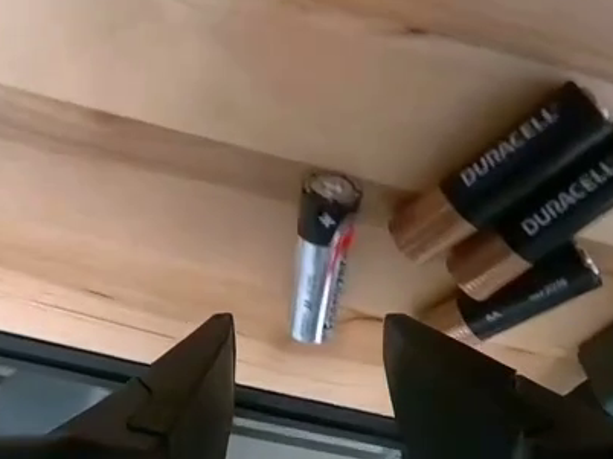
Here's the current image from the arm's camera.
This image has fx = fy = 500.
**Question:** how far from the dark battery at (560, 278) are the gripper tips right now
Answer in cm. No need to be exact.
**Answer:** about 6 centimetres

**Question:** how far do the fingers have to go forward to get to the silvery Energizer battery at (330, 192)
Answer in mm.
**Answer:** about 19 millimetres

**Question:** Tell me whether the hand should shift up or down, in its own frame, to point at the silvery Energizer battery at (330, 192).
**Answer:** up

